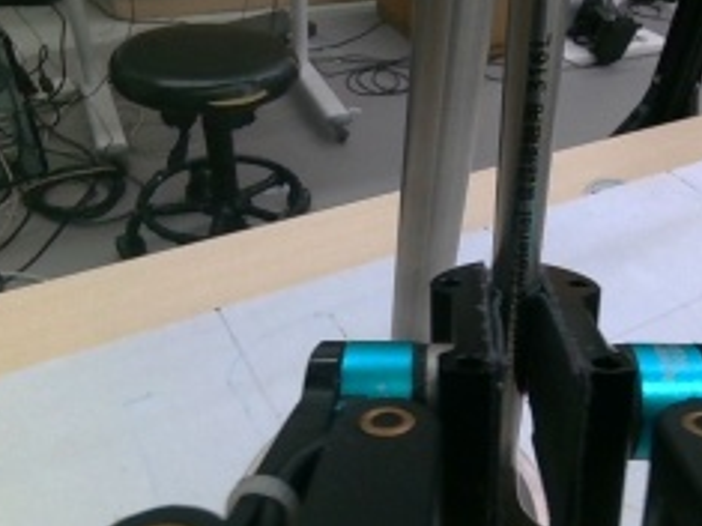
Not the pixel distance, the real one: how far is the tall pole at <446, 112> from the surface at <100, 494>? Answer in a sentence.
I get 9.7 inches.

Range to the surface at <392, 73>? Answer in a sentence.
It's roughly 88.8 inches from the lens.

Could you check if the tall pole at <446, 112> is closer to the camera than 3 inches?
nope

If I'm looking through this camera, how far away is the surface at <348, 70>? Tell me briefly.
88.5 inches.

